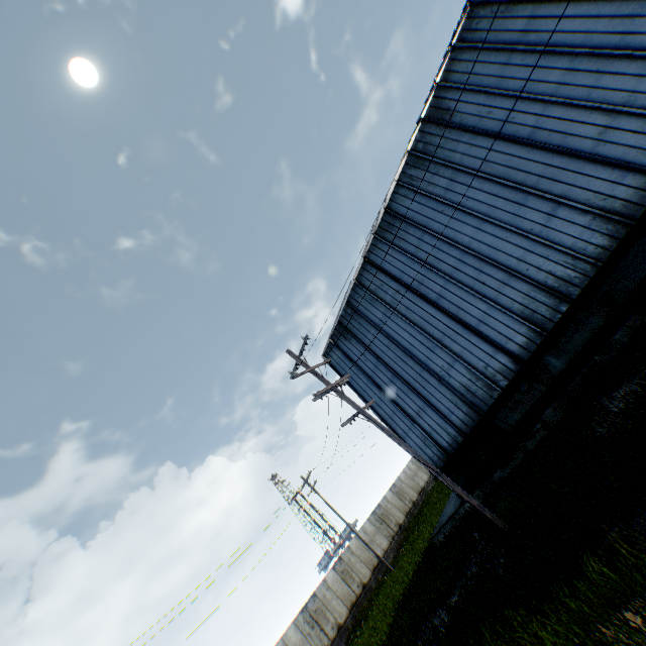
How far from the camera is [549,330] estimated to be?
1198 cm

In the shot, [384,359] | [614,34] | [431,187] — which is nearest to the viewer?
[614,34]

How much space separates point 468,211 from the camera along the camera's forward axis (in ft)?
45.8

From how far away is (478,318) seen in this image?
1404 cm

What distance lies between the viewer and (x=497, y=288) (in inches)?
528

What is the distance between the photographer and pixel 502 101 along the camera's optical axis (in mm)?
12836

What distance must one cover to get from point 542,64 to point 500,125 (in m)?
2.13

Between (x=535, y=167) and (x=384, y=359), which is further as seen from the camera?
(x=384, y=359)

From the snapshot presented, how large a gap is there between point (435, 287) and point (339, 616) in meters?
25.7

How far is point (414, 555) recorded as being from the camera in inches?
758

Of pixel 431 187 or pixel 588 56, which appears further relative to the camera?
pixel 431 187

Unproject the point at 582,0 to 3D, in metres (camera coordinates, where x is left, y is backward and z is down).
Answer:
(-8.73, -10.84, -10.83)

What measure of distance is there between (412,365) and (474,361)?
322cm

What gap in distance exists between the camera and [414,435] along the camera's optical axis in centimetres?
1686

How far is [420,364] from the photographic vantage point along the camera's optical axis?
53.6ft

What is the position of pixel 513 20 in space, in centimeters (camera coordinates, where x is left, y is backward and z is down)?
(-729, -1238, -1158)

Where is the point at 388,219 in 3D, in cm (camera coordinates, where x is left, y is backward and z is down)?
(-347, -1720, -551)

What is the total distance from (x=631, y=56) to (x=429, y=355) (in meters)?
12.3

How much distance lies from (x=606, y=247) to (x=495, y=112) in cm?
687

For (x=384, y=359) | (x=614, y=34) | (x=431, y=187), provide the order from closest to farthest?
(x=614, y=34)
(x=431, y=187)
(x=384, y=359)

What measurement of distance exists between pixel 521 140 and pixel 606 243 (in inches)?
195

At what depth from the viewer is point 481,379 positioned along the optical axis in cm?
1411
